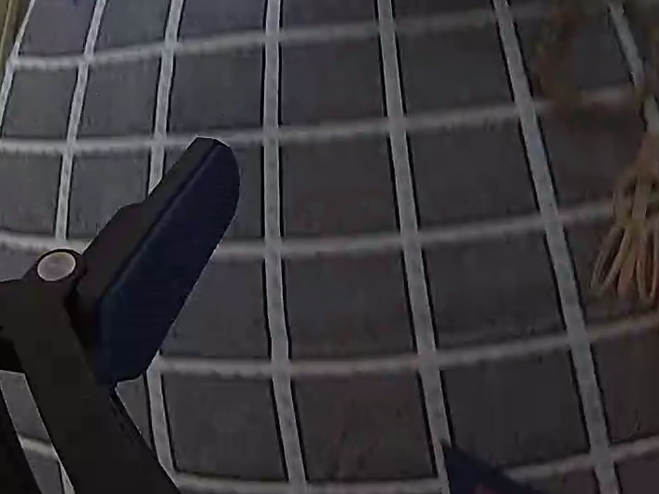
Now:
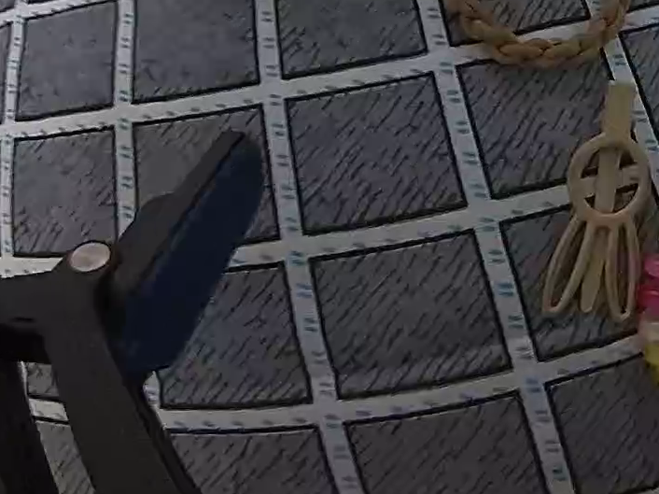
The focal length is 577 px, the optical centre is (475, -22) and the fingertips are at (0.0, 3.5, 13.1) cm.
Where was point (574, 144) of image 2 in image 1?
[618, 173]
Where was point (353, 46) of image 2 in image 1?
[459, 94]
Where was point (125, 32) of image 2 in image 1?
[271, 71]
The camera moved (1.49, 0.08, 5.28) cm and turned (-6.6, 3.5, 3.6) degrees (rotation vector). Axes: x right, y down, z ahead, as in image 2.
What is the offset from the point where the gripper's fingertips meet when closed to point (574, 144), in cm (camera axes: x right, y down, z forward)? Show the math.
In image 1: (618, 173)
Lens distortion: too large to triangulate
Depth by eye ≈ 12.9 cm
Right of the camera = (x − centre x) × depth / focal length = (574 − 475) × 12.9 / 577 = 2.2 cm
Down from the camera = (y − centre y) × depth / focal length = (144 − (-22)) × 12.9 / 577 = 3.7 cm
Offset = (right, down, depth) − fingertips = (2.2, 3.7, 12.9) − (0.0, 3.5, 13.1) = (2.2, 0.2, -0.2) cm
Between the fingers? maybe
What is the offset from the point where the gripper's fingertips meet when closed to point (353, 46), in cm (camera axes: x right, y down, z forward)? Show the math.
In image 1: (459, 94)
Lens distortion: small
Corrected for the turn = (459, 94) rotated by (6.6, -3.5, -3.6) degrees = (429, 28)
Parallax in x = 429 − 353 = 76 px
Pixels from centre = 429 − 475 = -46 px
Depth = (focal length × move right − pixels from centre × move ahead) / parallax = (577 × 1.49 − (-46) × 5.28) / 76 = (859.73 − (-242.88)) / 76 = 1102.61 / 76 = 14.5 cm
Right of the camera = (x − centre x) × depth / focal length = (353 − 475) × 14.5 / 577 = -3.1 cm
Down from the camera = (y − centre y) × depth / focal length = (46 − (-22)) × 14.5 / 577 = 1.7 cm
Offset = (right, down, depth) − fingertips = (-3.1, 1.7, 14.5) − (0.0, 3.5, 13.1) = (-3.1, -1.8, 1.4) cm
Between the fingers? no
